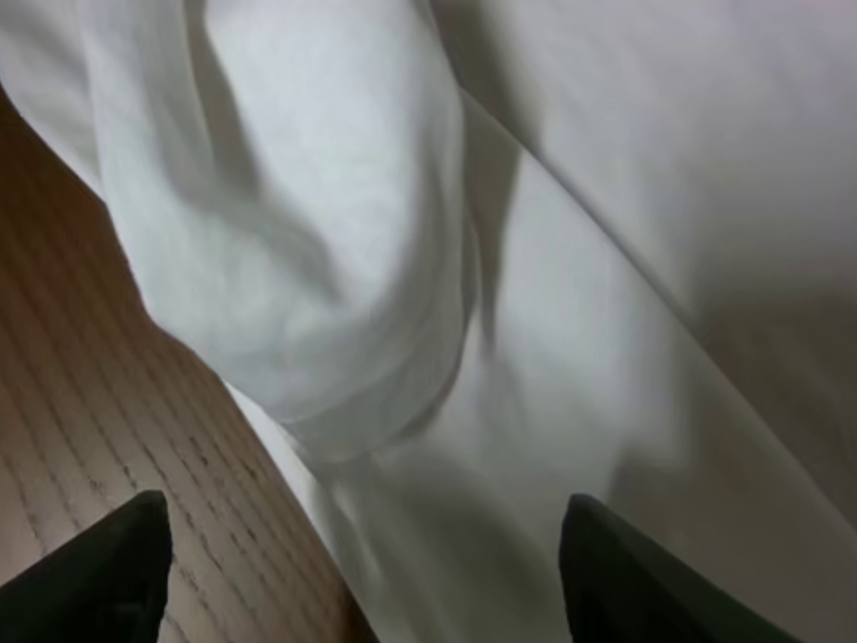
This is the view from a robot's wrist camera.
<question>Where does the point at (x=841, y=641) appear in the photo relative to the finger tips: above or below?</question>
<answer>The point at (x=841, y=641) appears below the finger tips in the photo.</answer>
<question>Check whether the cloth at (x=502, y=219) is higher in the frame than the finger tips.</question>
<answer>Yes.</answer>
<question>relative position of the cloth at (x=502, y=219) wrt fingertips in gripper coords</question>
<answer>The cloth at (x=502, y=219) is 3.5 cm right, 3.2 cm up and 7.9 cm forward.</answer>
